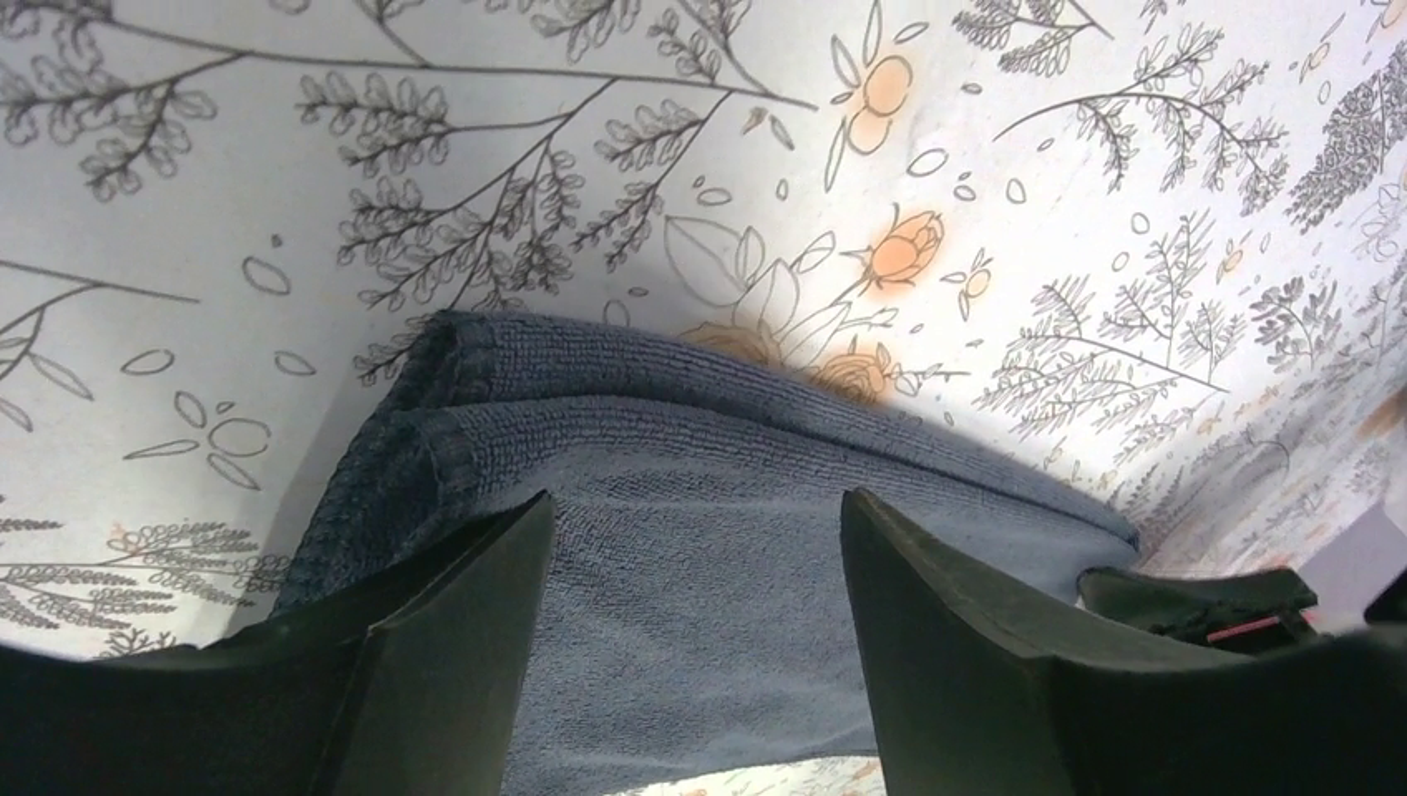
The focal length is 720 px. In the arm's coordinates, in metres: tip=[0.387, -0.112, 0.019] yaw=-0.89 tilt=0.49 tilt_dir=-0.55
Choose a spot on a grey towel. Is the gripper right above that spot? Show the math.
Grey towel: at (696, 456)
Spot straight below the gripper: (681, 478)
Offset right in the image ≈ 0.003 m
Offset up in the image ≈ 0.007 m
Image right, in the arm's axes = (cos(yaw), sin(yaw)) = (cos(-0.89), sin(-0.89)) = (0.629, -0.777)
Image up, in the arm's axes = (-sin(yaw), cos(yaw)) = (0.777, 0.629)
Move = offset right × image right + offset up × image up = 0.003 × (0.629, -0.777) + 0.007 × (0.777, 0.629) = (0.007, 0.002) m
Goal = tip + move = (0.387, -0.112) + (0.007, 0.002) = (0.394, -0.110) m
Distance to move = √(0.007² + 0.002²) = 0.007 m
Lined up (within 0.02 m)? 0.007 < 0.02, so yes
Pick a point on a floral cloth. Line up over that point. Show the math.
Floral cloth: at (1027, 214)
Spot straight below the gripper: (681, 478)
Offset right in the image ≈ 0.096 m
Offset up in the image ≈ 0.036 m
Image right, in the arm's axes = (cos(yaw), sin(yaw)) = (cos(-0.89), sin(-0.89)) = (0.629, -0.777)
Image up, in the arm's axes = (-sin(yaw), cos(yaw)) = (0.777, 0.629)
Move = offset right × image right + offset up × image up = 0.096 × (0.629, -0.777) + 0.036 × (0.777, 0.629) = (0.088, -0.052) m
Goal = tip + move = (0.387, -0.112) + (0.088, -0.052) = (0.475, -0.164) m
Distance to move = √(0.088² + (-0.052)²) = 0.102 m
Lined up already (within 0.02 m)? 0.102 ≥ 0.02, so no
